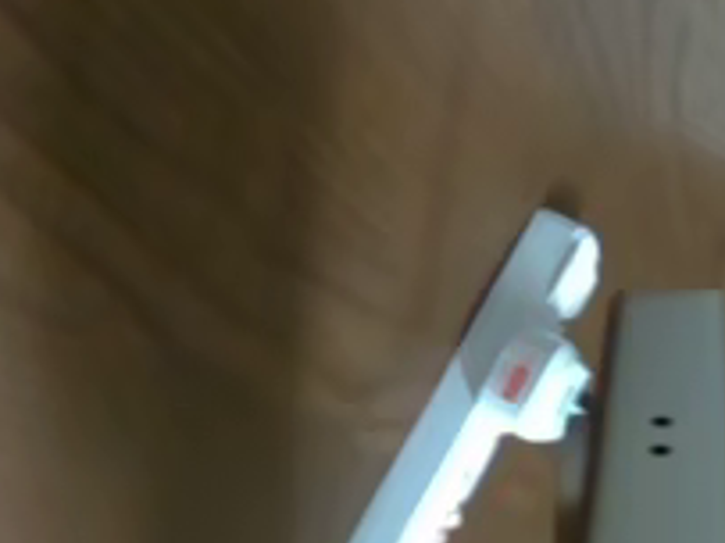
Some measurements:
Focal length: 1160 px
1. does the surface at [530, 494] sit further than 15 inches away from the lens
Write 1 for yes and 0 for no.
1
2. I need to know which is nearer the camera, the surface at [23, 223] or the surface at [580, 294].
surface at [23, 223]
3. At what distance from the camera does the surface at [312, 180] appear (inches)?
16.3
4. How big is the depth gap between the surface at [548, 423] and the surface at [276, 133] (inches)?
6.9
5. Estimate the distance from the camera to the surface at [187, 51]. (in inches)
13.4
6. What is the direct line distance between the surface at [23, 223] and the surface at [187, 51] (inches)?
2.5
